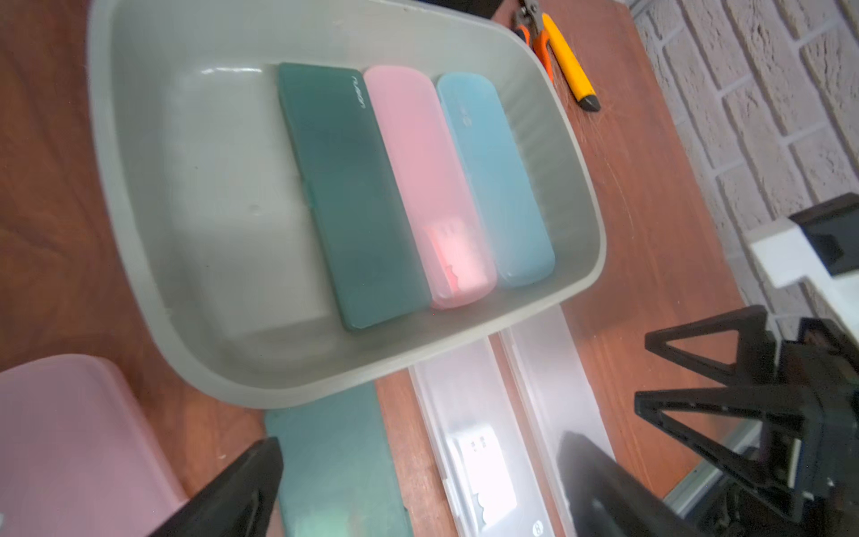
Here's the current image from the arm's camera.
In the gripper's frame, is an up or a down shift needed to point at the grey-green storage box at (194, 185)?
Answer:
up
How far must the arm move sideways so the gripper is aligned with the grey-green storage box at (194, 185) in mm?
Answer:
left by 154
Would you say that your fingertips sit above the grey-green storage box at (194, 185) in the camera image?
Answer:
no
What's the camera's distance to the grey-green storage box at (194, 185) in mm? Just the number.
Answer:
202
